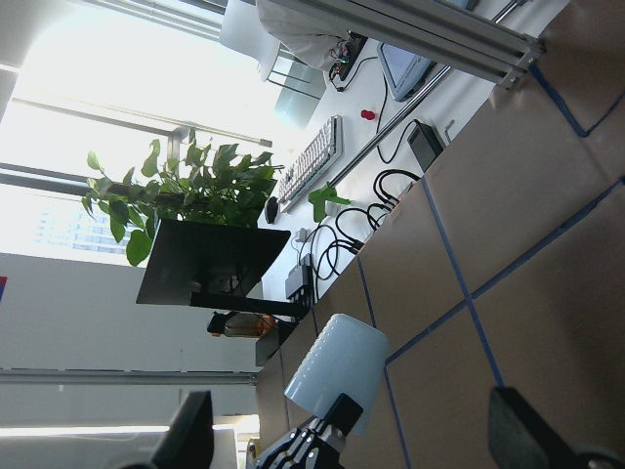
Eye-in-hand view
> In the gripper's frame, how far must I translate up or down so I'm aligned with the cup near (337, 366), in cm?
Down: 9.6 cm
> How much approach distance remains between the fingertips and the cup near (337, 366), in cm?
Approx. 26.0 cm
